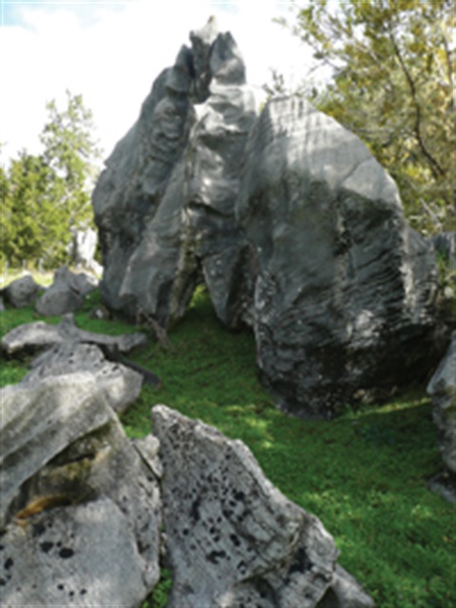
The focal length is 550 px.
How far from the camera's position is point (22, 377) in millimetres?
10578

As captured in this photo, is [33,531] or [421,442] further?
[421,442]

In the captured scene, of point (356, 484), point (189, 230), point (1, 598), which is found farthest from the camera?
point (189, 230)

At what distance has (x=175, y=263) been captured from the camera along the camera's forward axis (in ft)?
43.9

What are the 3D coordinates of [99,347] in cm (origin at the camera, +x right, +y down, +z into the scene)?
(-249, 84, 1069)

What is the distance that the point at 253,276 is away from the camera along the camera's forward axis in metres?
12.2

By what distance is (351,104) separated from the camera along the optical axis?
16719 mm

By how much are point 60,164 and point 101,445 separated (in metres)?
40.5

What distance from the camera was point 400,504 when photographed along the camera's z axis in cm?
629

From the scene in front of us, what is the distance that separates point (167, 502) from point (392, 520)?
8.22 ft

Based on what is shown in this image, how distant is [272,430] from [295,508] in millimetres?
4107

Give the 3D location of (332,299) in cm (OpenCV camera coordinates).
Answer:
(166, -8, 880)

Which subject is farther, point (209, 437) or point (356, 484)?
point (356, 484)

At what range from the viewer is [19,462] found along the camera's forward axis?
4.47 meters

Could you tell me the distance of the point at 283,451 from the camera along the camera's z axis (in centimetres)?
771

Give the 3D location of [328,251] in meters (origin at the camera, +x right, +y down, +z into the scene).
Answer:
(1.58, -0.82, 8.73)

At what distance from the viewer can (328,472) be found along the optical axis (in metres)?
7.09

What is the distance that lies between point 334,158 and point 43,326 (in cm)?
747

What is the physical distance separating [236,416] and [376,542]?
3713mm

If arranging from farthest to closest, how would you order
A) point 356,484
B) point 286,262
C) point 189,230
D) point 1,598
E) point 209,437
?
point 189,230
point 286,262
point 356,484
point 209,437
point 1,598

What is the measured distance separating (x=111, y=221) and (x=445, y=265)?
31.0 ft

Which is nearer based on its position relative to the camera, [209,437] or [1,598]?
[1,598]

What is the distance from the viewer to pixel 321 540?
450 centimetres
